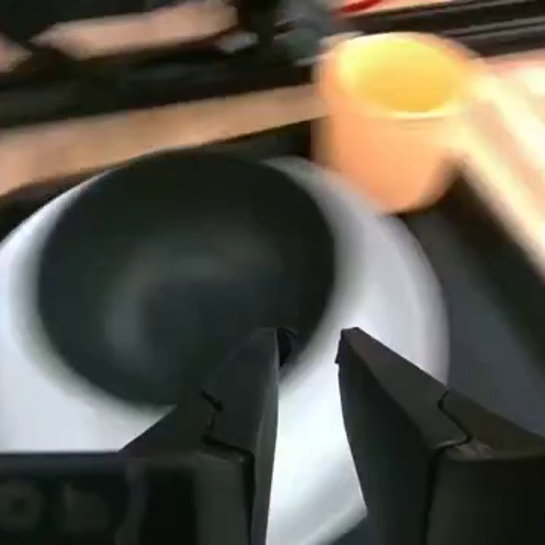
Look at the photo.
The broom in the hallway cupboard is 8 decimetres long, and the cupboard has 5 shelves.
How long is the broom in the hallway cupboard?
8 decimetres
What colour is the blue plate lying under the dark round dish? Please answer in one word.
White
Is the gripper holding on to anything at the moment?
No, there is nothing between its open jaws.
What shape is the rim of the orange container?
Round, like a circle
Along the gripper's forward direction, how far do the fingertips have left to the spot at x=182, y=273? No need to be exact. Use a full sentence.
Along the gripper's pointing direction, the spot at x=182, y=273 lies ahead of the fingertips by 16 cm.
